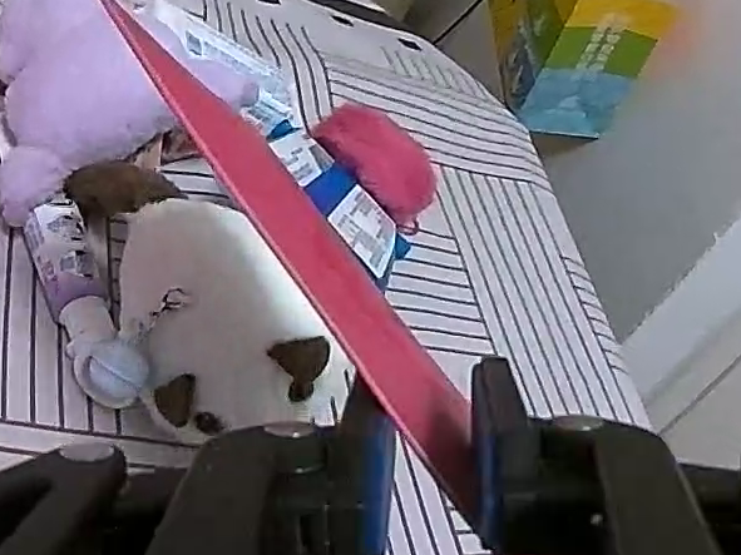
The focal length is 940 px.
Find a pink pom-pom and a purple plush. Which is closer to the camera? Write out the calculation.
Pink pom-pom: at (362, 137), depth ≈ 43.8 cm
Purple plush: at (84, 103), depth ≈ 33.7 cm
Comparison: 33.7 < 43.8
Answer: purple plush
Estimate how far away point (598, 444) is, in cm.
10.0
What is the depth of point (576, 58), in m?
0.875
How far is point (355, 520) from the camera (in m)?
0.102
